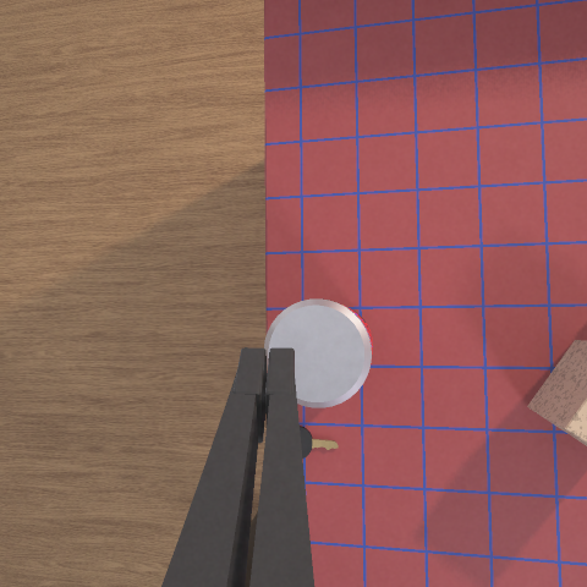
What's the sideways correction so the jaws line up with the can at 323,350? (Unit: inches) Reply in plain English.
Best guess: 1 inch right.
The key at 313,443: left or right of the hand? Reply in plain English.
Right, that's it.
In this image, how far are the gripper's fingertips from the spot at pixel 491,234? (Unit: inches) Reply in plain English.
Around 12 inches to the spot at pixel 491,234.
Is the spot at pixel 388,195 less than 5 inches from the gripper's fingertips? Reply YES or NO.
NO
